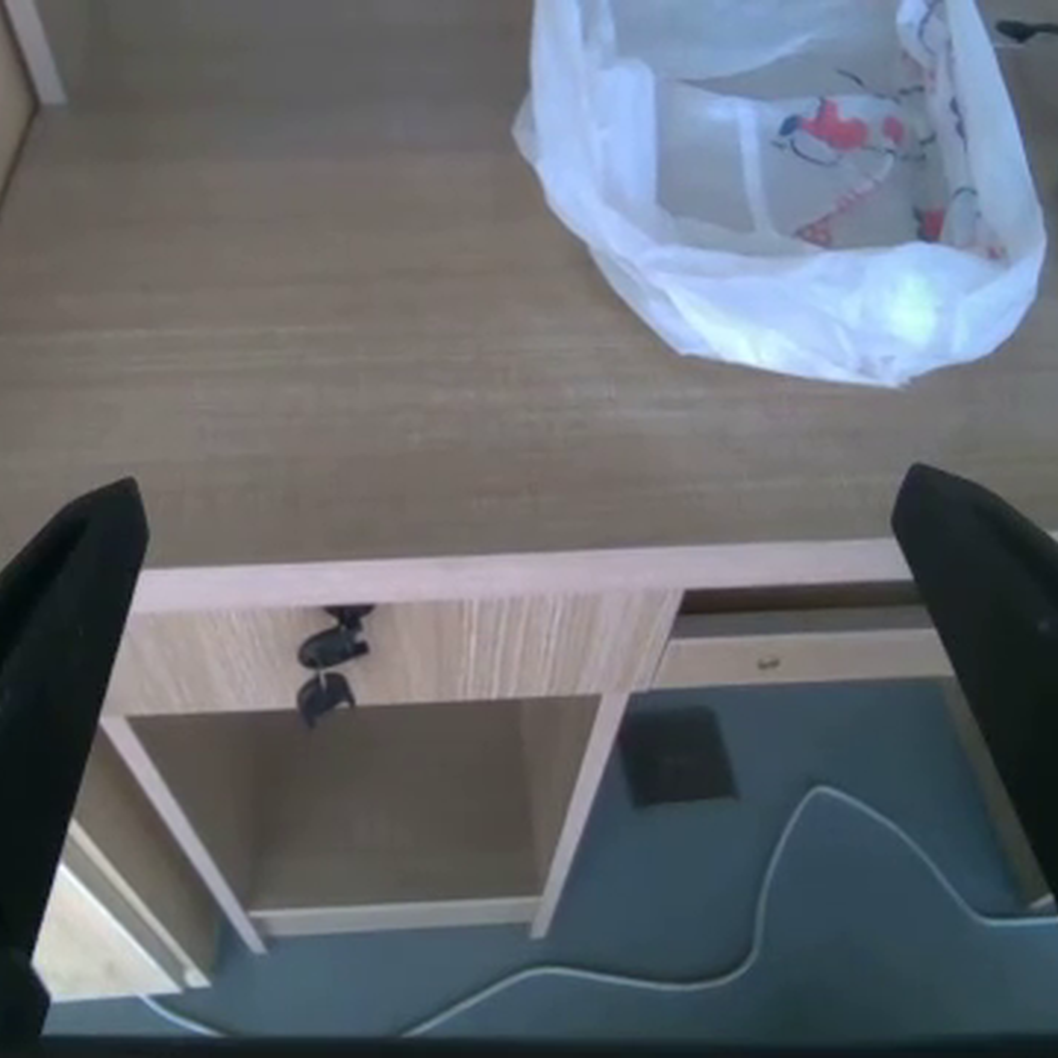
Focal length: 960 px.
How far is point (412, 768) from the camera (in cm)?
91.1
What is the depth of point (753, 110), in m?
0.508
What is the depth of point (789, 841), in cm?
102.3
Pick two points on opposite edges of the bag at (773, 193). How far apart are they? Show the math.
Physical size: about 21.9 cm
Edge pixels: (545, 193), (1035, 193)
Size in the image = 1035 - 545 = 490 px
